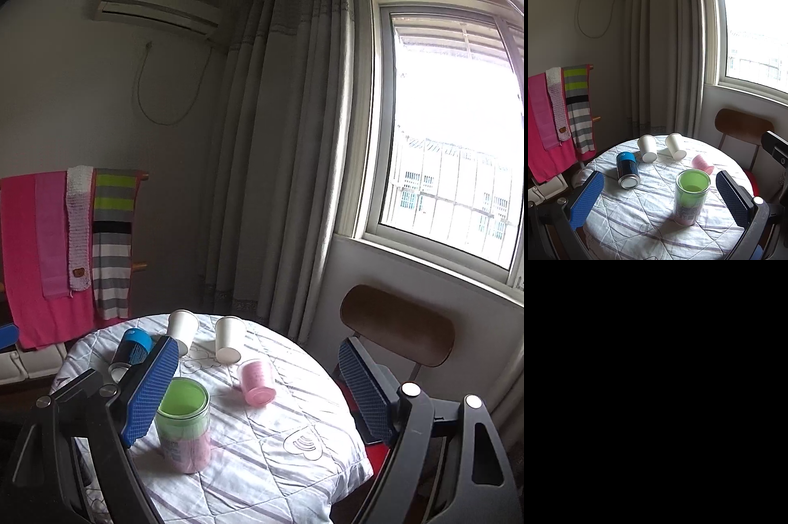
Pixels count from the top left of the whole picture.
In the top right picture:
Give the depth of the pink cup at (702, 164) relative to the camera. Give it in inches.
15.1 inches
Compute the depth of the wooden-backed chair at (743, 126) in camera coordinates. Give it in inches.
29.7 inches
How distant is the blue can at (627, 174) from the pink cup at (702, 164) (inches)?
8.7 inches
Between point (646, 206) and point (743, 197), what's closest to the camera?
point (743, 197)
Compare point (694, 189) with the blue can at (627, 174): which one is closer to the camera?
point (694, 189)
